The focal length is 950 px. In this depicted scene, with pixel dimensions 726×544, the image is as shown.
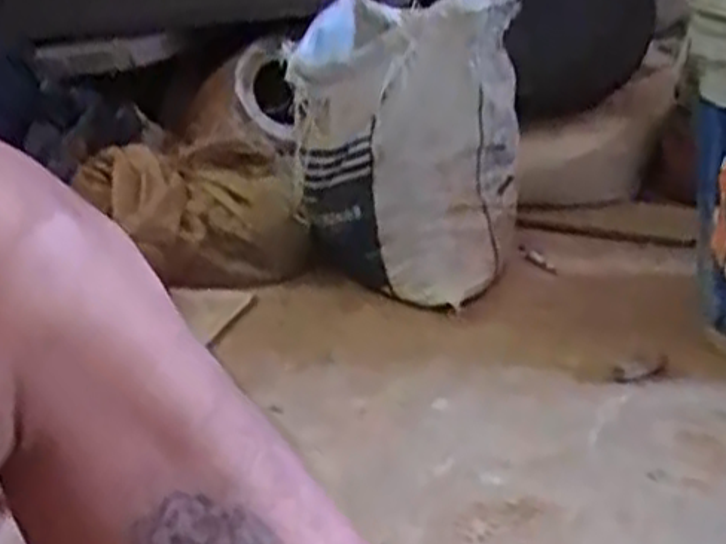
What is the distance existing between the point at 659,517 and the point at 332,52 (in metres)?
0.700

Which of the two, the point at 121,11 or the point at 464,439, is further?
the point at 121,11

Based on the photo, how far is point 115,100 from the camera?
1.536 metres

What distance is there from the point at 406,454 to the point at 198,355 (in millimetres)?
517

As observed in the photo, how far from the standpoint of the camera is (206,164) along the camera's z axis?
4.897 feet

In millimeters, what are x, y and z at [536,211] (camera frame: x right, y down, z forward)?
(258, -90, 1414)

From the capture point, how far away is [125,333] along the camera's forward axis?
370 mm

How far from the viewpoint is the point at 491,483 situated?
823 mm

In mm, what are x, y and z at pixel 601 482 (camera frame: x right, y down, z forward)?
(206, 182, 814)

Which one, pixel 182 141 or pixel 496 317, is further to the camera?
pixel 182 141

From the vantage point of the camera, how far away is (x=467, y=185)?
4.056ft

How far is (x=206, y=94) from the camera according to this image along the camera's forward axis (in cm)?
152.3

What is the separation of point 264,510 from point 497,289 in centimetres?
78.0

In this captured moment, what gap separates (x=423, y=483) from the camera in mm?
829

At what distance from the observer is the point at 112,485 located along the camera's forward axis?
36.3 centimetres

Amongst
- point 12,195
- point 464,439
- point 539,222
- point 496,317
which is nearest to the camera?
point 12,195

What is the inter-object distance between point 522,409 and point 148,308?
0.626m

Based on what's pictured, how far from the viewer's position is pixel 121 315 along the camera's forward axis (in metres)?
0.370

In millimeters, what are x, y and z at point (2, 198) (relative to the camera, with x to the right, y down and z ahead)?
(-134, -27, 359)

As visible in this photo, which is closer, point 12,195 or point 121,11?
point 12,195

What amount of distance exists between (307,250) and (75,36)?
63.0 cm

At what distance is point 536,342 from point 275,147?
573 millimetres

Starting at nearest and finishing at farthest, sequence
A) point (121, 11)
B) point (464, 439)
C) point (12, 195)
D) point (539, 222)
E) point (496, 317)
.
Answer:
point (12, 195), point (464, 439), point (496, 317), point (539, 222), point (121, 11)
